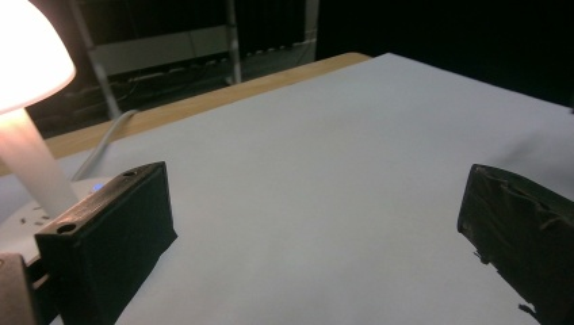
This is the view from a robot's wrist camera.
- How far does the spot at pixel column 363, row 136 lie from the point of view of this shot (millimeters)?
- 386 millimeters
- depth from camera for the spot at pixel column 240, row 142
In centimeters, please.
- 36.8 centimeters
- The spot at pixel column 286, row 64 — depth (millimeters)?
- 2148 millimeters
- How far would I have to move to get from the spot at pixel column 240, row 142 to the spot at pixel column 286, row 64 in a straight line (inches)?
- 75.3 inches
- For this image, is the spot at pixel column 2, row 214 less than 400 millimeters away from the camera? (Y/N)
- Y
